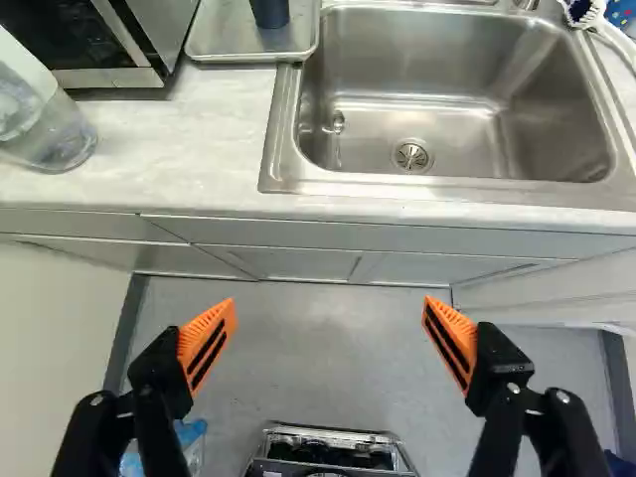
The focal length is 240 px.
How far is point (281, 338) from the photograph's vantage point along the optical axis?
1.09 meters

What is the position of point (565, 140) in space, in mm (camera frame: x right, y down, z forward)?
(474, -219, 465)

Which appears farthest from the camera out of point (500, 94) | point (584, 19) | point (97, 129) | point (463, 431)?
point (463, 431)

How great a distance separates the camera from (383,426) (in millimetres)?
1008

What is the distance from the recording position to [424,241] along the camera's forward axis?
450 millimetres

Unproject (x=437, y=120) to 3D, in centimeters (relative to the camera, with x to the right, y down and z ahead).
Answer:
(30.0, -35.6, 65.4)

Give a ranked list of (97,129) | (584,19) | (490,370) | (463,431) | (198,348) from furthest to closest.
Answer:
(463,431), (584,19), (97,129), (198,348), (490,370)

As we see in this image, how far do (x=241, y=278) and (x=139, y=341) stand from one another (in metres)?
0.54

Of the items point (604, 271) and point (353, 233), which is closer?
point (353, 233)

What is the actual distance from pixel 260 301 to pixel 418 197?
962mm

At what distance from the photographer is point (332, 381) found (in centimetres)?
105.2

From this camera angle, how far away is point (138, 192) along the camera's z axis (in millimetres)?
366

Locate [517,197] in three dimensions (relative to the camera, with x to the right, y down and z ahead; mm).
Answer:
(284, -79, 357)

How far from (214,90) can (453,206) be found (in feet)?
1.48

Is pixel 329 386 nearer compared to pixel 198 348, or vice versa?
pixel 198 348

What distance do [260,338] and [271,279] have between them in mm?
276

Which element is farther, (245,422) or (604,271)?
(245,422)

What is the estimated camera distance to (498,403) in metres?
0.10

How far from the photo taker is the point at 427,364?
1.08 metres

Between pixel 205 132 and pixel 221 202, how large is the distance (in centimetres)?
13.4

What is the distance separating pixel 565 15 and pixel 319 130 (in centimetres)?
57.1

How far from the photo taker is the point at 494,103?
2.102ft

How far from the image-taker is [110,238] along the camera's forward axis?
546 mm
